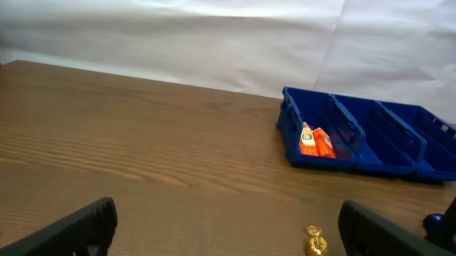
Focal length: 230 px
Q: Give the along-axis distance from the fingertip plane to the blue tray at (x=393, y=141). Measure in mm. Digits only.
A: 298
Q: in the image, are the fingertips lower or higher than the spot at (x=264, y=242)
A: higher
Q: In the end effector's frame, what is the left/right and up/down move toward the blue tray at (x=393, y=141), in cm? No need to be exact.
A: 28 right, 13 down
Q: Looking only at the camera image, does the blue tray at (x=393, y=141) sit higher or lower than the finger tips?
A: higher
